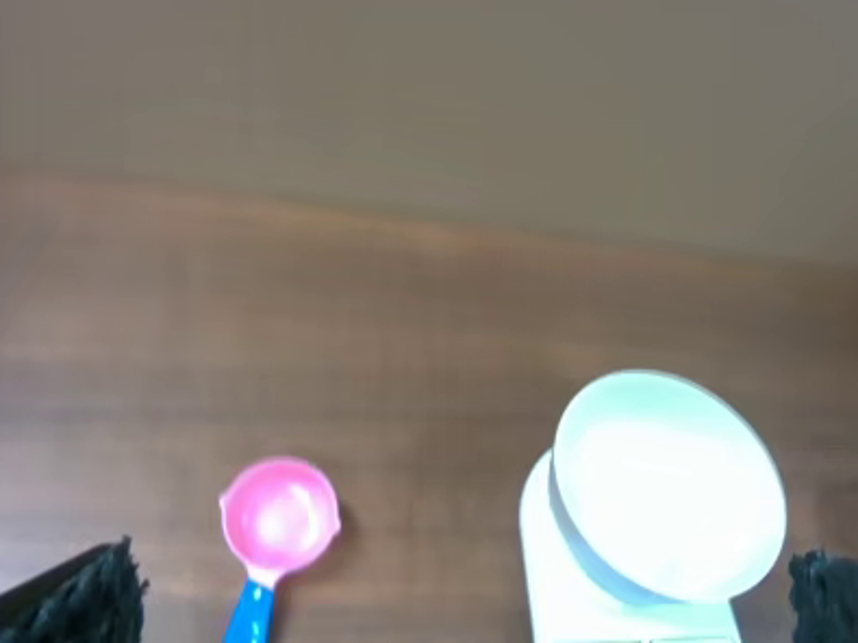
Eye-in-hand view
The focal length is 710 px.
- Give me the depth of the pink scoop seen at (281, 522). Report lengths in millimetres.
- Roughly 498 millimetres.
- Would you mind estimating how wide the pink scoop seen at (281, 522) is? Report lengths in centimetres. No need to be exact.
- Maybe 8 centimetres.
